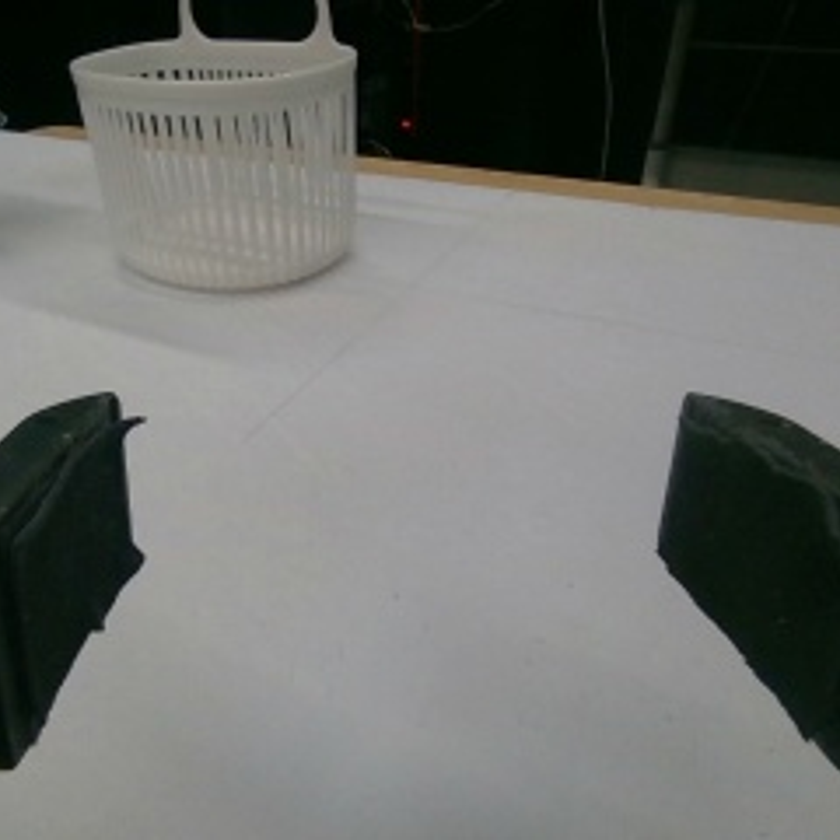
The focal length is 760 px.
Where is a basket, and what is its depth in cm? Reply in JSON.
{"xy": [218, 117], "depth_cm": 30.2}
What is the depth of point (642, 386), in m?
0.27
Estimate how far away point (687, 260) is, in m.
0.36
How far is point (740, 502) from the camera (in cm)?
8.8
